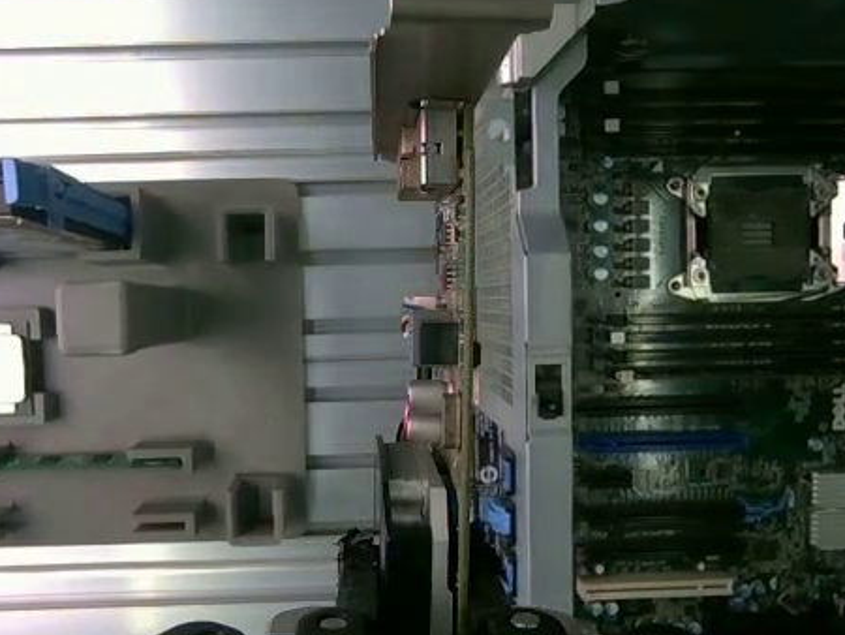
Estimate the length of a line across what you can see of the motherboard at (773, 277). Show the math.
Real span ≈ 30.5 cm
Edges: (773, 72), (773, 611)
Apparent span = 611 - 72 = 539 px
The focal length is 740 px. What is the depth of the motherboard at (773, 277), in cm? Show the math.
Distance from the camera = focal length * real span / apparent span = 740 * 30.5 / 539 = 41.9 cm
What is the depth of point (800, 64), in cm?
40.2
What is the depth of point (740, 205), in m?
0.409
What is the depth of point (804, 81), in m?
0.405
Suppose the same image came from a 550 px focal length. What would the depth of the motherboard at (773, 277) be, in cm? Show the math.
Distance from the camera = focal length * real span / apparent span = 550 * 30.5 / 539 = 31.1 cm
